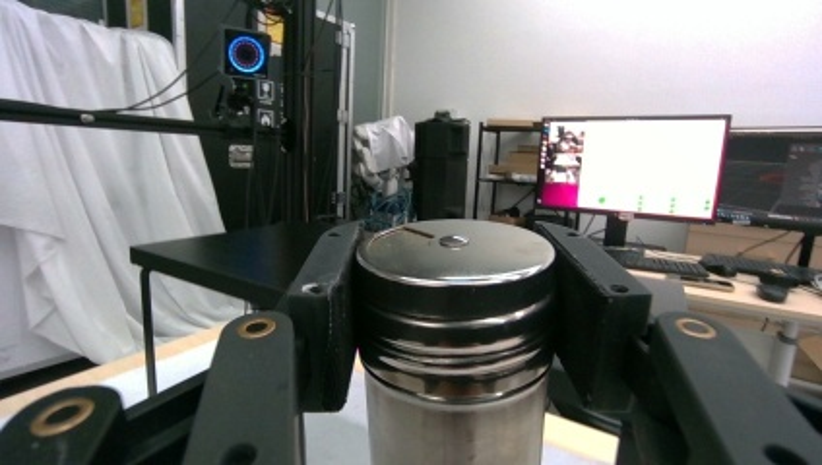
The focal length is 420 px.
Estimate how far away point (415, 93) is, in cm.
352.8
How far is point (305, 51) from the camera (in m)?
1.418
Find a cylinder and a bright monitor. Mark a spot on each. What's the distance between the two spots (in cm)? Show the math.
Cylinder: pixel (454, 276), depth ~ 7.7 cm
Bright monitor: pixel (629, 167), depth ~ 150.9 cm
Gap across the image ~ 81.2 cm
Depth gap = 150.9 - 7.7 = 143.2 cm
Distance = sqrt(gap across the image**2 + depth gap**2) = sqrt(81.2**2 + 143.2**2) = 164.6 cm
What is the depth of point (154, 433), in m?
0.061
